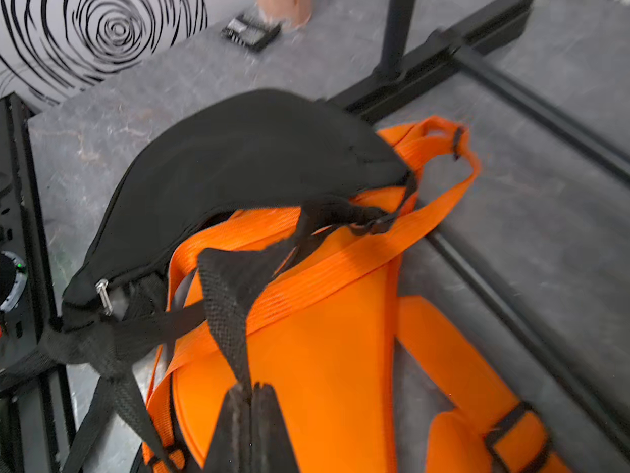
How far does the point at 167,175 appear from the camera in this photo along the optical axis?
320mm

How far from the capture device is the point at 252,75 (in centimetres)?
42.5

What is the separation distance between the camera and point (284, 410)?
9.74 inches

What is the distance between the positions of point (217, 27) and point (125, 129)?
0.207m

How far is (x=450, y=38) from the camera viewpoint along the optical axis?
15.05 inches

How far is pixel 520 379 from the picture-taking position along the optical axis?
0.924 feet

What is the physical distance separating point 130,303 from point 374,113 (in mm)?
307

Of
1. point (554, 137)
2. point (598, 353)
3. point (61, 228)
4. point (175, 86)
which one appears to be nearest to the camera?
point (598, 353)

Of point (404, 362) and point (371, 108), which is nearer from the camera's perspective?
point (404, 362)

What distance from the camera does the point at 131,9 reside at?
0.451m

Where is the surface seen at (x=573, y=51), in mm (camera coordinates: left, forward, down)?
(-277, 421, -191)

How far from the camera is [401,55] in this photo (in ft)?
1.129

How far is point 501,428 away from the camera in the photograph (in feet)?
0.832

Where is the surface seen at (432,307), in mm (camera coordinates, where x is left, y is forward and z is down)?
(-88, 294, 51)

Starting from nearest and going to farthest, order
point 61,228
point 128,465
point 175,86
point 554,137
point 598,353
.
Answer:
point 128,465
point 598,353
point 61,228
point 554,137
point 175,86

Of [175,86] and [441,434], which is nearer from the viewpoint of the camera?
[441,434]

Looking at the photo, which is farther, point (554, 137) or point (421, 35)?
point (421, 35)

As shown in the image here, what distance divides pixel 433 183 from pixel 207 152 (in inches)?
8.72

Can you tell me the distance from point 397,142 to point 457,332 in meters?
0.147

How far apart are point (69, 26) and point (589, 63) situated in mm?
651

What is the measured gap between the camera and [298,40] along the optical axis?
45.0cm

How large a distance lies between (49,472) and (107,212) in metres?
0.211

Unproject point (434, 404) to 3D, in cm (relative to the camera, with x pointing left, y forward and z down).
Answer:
(-8.1, 27.3, 11.1)
